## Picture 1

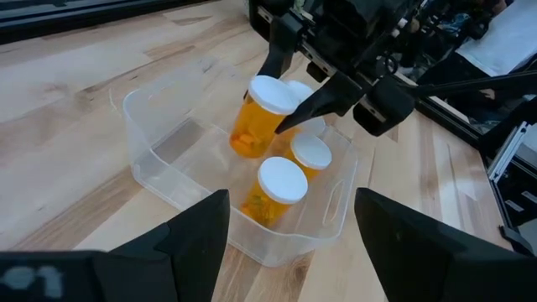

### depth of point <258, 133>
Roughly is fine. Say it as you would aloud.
twenty-four centimetres

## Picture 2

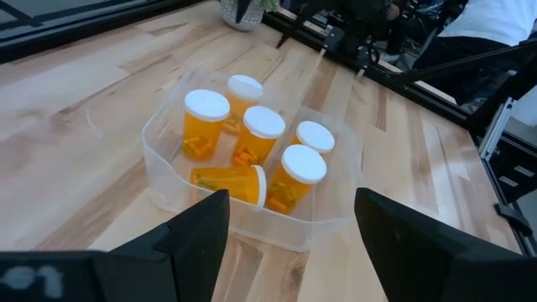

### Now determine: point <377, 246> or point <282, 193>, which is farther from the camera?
point <282, 193>

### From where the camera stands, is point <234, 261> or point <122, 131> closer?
point <234, 261>

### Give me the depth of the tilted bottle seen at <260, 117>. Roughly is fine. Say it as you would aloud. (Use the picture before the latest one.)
twenty-three centimetres

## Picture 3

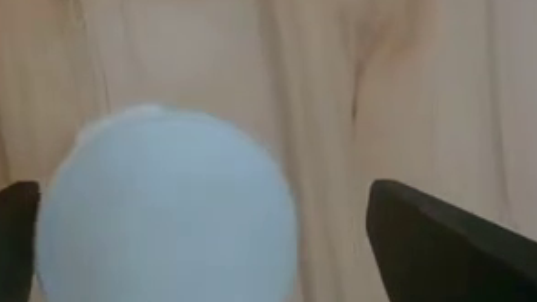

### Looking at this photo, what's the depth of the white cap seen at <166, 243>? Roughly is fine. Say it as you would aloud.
ten centimetres

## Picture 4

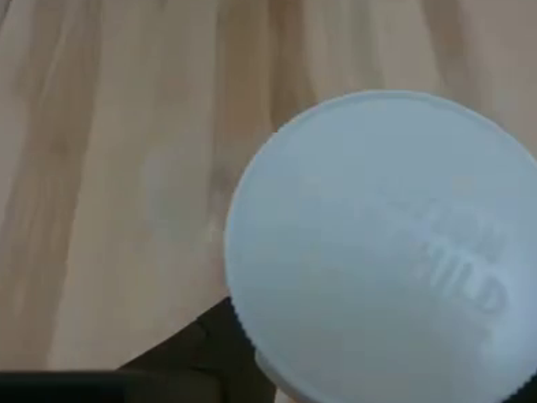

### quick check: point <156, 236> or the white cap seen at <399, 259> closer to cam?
the white cap seen at <399, 259>

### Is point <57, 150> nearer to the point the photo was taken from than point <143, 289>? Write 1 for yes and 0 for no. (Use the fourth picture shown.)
0

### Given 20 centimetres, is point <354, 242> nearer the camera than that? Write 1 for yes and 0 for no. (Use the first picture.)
0

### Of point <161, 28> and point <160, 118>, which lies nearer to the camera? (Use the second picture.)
point <160, 118>

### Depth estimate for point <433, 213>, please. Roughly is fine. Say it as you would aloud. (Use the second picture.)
thirty-nine centimetres

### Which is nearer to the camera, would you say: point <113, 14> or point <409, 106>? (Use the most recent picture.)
point <409, 106>

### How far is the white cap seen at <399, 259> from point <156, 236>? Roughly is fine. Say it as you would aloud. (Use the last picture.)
twenty-five centimetres

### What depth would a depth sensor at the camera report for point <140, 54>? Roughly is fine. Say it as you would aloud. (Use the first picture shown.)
thirty-seven centimetres

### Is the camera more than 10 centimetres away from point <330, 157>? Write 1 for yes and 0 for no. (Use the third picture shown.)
1

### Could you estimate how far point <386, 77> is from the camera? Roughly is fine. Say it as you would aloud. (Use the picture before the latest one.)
nineteen centimetres

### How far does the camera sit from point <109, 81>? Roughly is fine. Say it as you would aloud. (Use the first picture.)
thirty-one centimetres

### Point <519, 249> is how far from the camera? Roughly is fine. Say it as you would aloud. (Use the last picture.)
six centimetres

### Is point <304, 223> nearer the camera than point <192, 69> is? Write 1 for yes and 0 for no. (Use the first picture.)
1

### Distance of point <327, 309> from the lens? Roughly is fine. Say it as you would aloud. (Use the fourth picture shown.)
six centimetres

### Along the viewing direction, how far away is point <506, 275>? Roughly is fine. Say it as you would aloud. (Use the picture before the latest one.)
eight centimetres

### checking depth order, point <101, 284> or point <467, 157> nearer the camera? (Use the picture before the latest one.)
point <101, 284>

